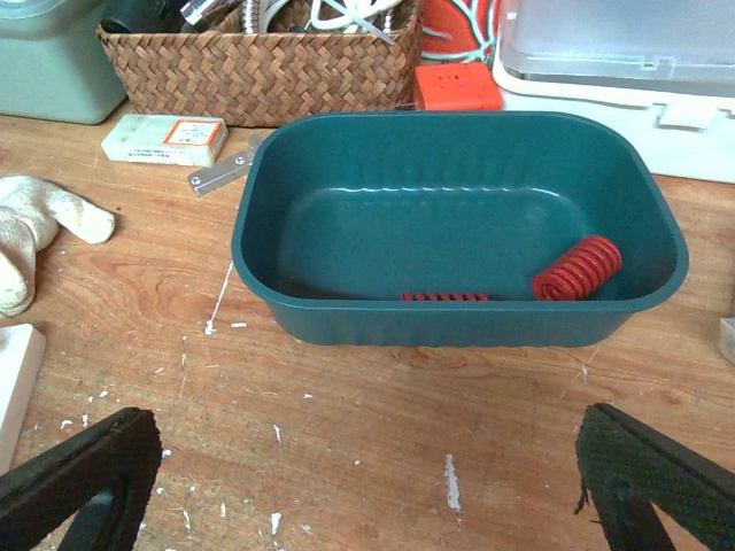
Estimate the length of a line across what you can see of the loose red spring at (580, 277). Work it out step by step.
Real size ≈ 3.0 cm
Edges: (562, 254), (593, 293)
Apparent size = √((593 - 562)² + (293 - 254)²) = 50 px
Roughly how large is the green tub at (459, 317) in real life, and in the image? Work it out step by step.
Real size ≈ 24.4 cm
Edges: (234, 229), (680, 229)
Apparent size = 680 - 234 = 446 px
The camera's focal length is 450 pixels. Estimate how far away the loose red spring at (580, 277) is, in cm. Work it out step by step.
Distance from the camera = focal length · real size / apparent size = 450 · 3.0 / 50 = 27.0 cm
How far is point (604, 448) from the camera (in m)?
0.085
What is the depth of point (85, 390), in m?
0.263
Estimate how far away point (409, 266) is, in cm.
30.8
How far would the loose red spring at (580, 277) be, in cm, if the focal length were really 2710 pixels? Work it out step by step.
Distance from the camera = focal length · real size / apparent size = 2710 · 3.0 / 50 = 162.6 cm
